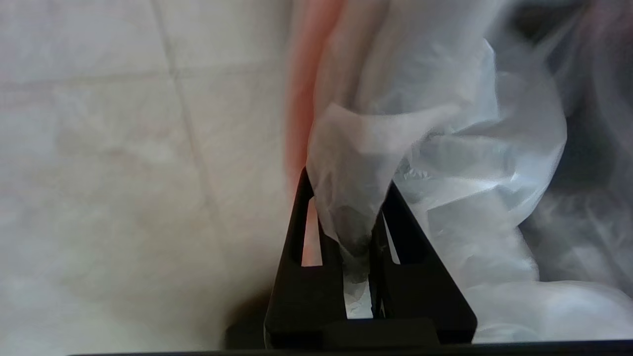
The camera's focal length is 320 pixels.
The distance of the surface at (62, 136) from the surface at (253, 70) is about 20.6 cm.
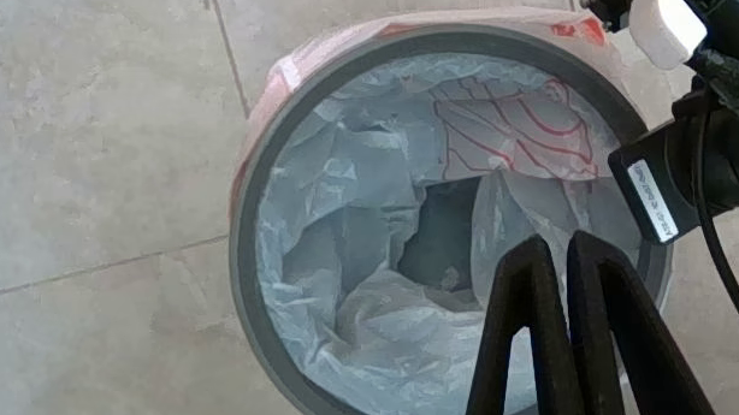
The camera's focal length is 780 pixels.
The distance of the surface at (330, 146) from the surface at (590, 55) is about 16.3 cm.
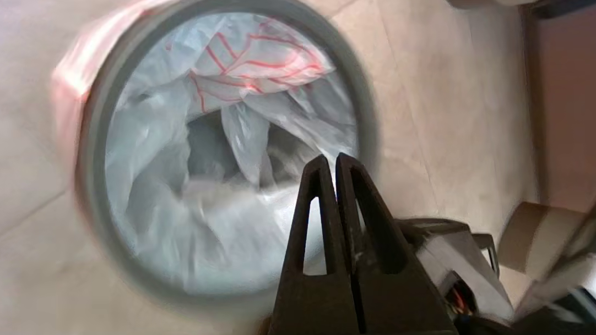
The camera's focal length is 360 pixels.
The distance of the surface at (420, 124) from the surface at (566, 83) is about 58.8 cm.
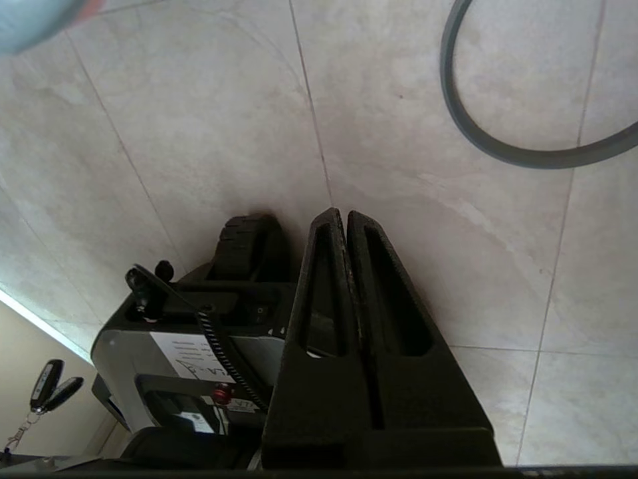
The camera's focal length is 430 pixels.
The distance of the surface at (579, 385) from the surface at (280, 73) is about 71.0 cm.
